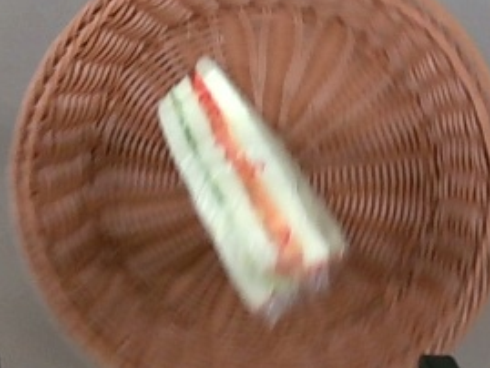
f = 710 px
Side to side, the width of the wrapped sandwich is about 0.058 m.
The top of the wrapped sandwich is 0.130 m above the table.
